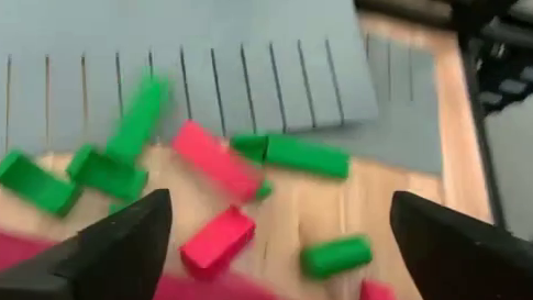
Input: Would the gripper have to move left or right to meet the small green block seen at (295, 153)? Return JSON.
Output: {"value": "right"}
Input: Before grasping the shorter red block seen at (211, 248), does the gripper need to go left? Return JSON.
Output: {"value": true}
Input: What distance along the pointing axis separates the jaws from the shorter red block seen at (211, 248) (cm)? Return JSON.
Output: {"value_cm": 15.0}
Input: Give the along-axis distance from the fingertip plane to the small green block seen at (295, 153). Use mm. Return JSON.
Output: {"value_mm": 239}
